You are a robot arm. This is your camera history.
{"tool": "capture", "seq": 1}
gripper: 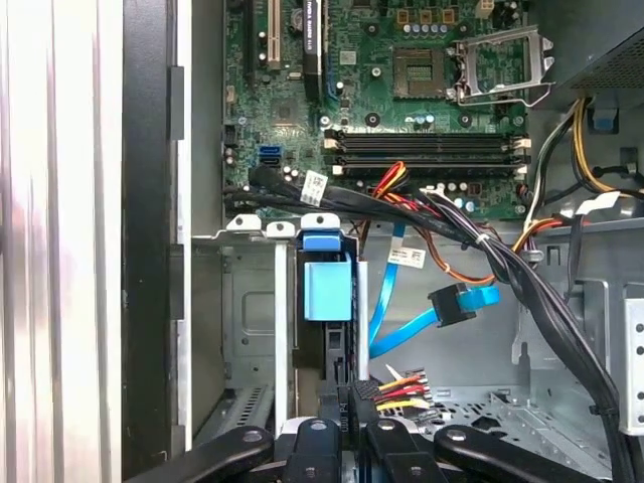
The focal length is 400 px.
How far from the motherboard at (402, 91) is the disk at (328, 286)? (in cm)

~21.3 cm.

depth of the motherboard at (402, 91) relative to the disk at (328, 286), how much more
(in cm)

~14.4 cm.

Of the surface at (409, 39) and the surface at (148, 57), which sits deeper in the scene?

The surface at (409, 39).

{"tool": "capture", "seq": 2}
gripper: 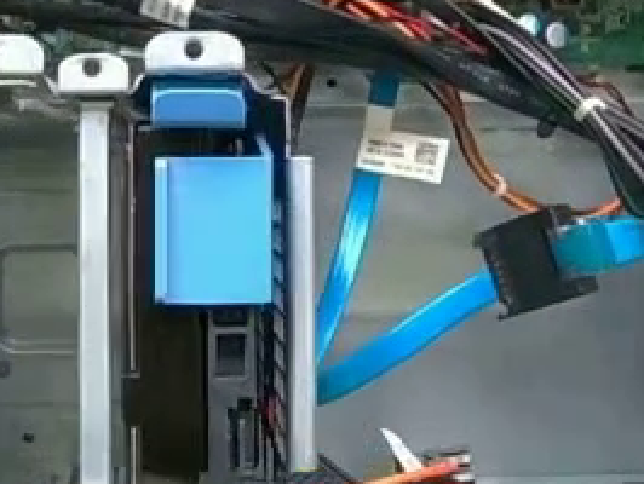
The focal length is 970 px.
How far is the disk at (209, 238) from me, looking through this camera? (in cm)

~17.0 cm.

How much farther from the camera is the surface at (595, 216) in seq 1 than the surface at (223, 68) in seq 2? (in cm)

7.4 cm.

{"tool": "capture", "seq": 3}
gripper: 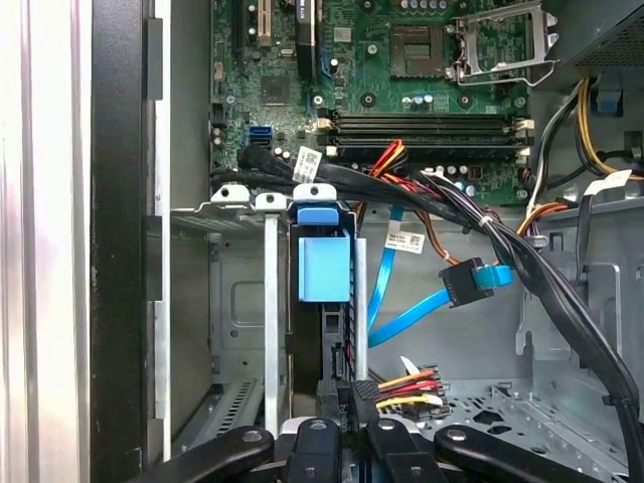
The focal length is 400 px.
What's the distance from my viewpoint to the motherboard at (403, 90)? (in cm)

~30.9 cm.

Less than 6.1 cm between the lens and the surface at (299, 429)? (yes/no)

No.

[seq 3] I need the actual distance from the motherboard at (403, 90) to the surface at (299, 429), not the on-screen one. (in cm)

~27.1 cm.

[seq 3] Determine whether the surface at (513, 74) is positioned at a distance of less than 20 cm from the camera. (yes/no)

No.

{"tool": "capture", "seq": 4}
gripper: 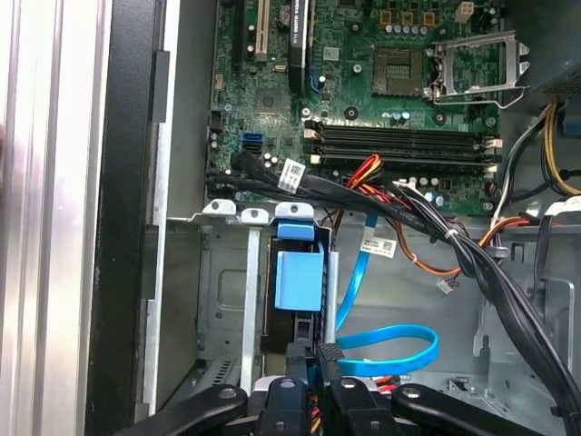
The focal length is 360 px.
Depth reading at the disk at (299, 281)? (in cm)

~16.4 cm.

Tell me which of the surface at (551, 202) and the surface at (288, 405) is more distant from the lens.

The surface at (551, 202).

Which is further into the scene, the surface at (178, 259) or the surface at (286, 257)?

The surface at (178, 259).

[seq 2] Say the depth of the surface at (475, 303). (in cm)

~23.5 cm.

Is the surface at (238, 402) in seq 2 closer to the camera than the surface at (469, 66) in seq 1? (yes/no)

Yes.

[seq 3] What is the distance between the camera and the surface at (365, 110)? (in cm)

~30.8 cm.

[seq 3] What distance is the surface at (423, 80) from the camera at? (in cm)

~30.9 cm.

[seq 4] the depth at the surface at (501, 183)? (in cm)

~30.8 cm.

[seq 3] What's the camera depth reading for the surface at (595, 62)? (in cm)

~27.6 cm.

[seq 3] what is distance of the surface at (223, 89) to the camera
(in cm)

~30.4 cm.

